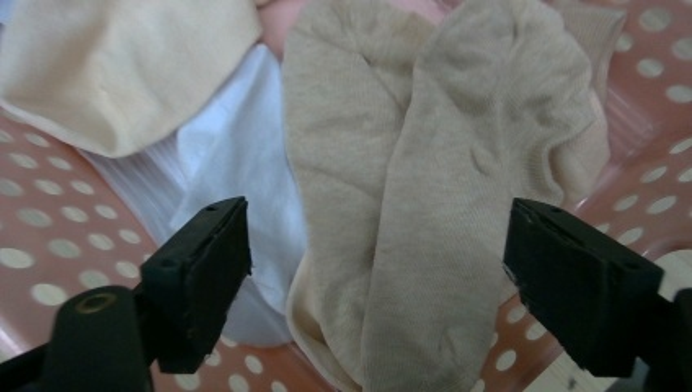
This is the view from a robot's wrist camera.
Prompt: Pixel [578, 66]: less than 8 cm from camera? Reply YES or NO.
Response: NO

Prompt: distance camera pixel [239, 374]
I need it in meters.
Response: 0.135 m

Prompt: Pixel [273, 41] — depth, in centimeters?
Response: 16.6 cm

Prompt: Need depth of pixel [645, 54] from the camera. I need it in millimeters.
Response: 133 mm

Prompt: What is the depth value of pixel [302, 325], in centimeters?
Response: 14.5 cm

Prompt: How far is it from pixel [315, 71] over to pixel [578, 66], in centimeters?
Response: 10.3 cm

